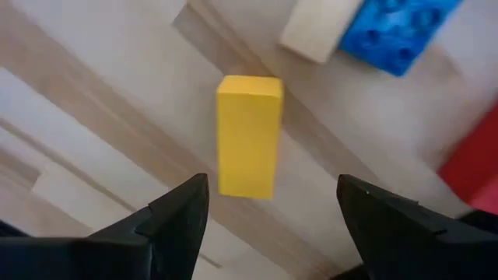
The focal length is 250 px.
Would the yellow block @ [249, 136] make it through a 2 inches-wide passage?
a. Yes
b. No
a

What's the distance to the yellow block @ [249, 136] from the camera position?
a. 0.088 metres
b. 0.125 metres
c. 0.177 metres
b

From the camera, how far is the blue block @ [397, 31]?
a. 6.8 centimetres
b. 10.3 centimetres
b

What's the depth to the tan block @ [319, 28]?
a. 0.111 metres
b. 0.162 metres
a

